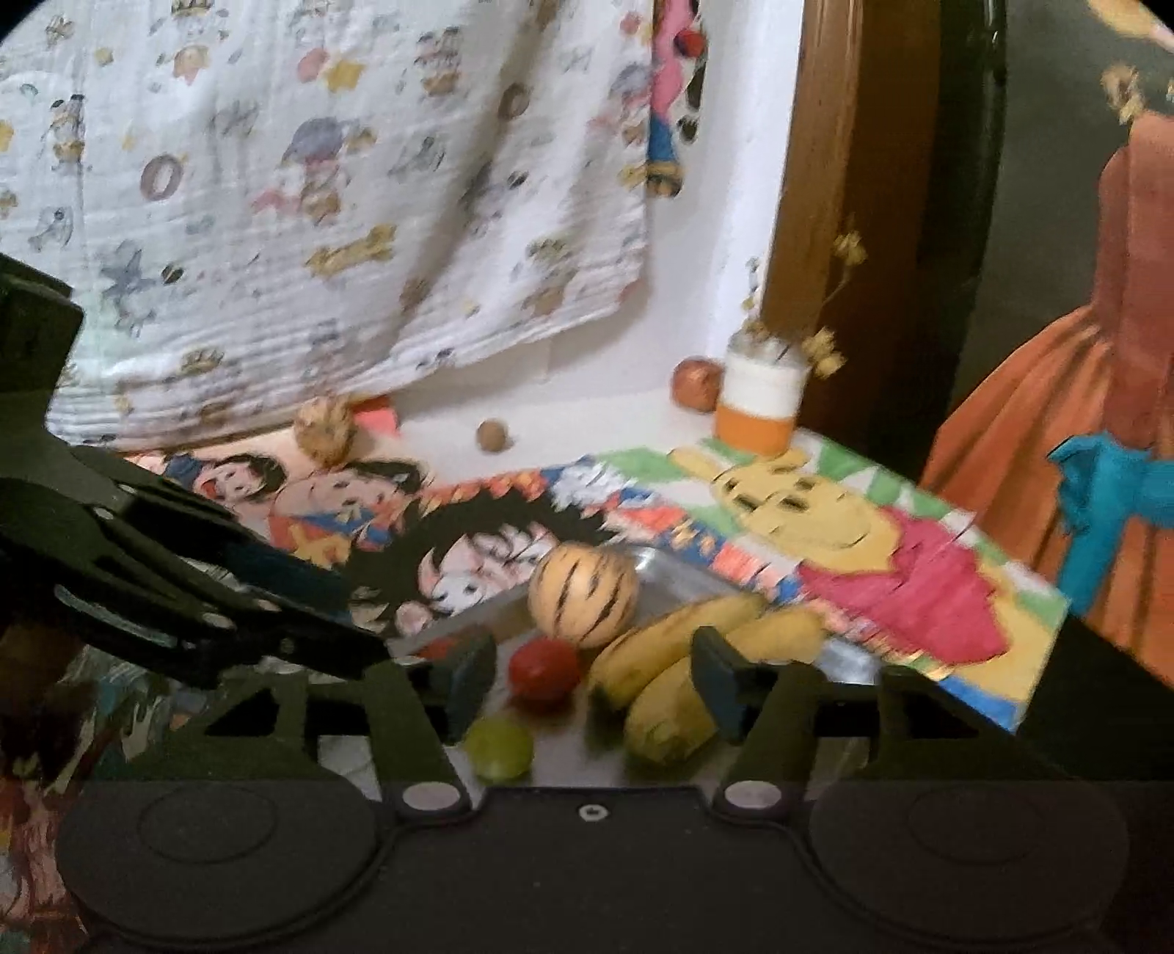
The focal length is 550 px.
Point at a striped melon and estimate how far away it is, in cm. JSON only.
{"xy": [585, 591], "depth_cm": 24.1}
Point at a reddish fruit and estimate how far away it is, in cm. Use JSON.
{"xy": [544, 671], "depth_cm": 22.6}
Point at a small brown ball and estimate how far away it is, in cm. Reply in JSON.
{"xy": [491, 435], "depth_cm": 44.3}
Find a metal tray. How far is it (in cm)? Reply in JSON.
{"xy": [577, 743], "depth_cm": 21.3}
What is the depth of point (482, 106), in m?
0.344
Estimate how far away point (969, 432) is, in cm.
57.9
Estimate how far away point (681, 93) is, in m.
0.450
